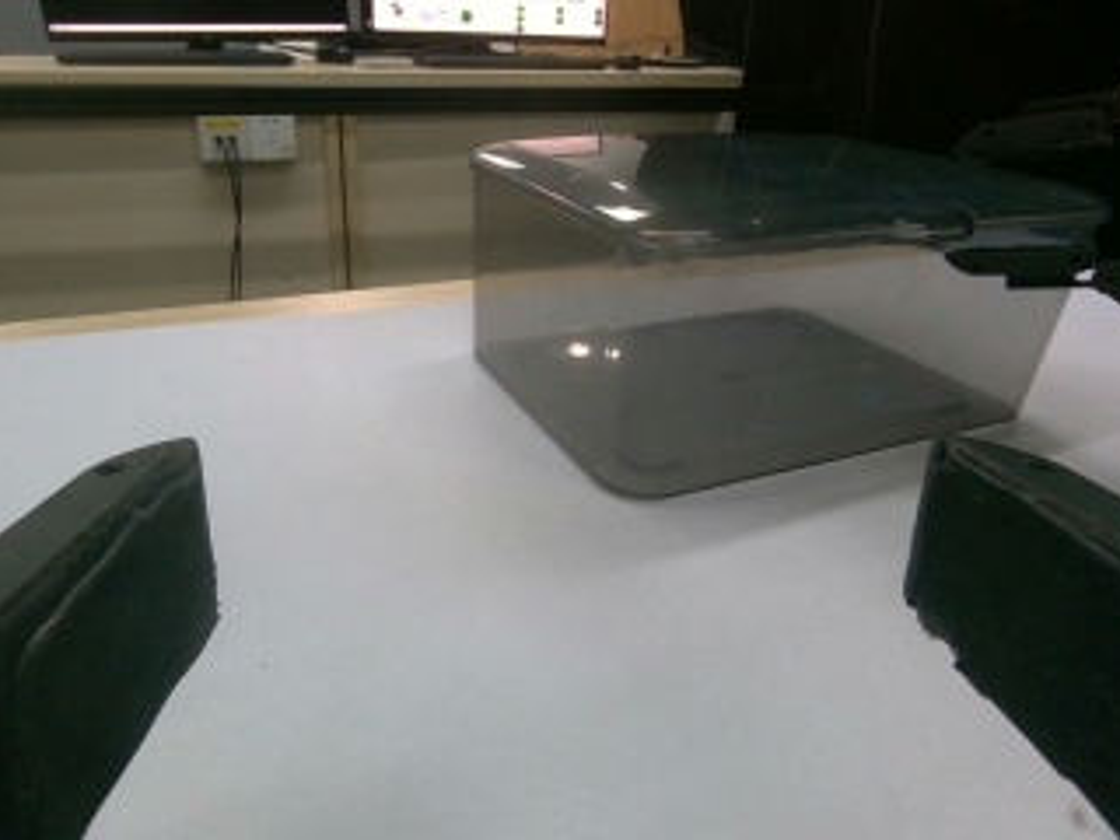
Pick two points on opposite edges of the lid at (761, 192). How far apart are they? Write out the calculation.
True size ≈ 22.1 cm
Edges: (530, 192), (1079, 192)
Size in the image = 1079 - 530 = 549 px
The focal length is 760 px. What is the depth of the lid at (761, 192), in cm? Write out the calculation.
Depth = focal length × true size / size in the image = 760 × 22.1 / 549 = 30.6 cm
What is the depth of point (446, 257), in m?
1.669
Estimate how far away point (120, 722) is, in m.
0.072
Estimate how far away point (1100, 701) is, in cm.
6.9
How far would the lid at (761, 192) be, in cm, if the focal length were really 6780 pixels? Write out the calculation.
Depth = focal length × true size / size in the image = 6780 × 22.1 / 549 = 272.9 cm
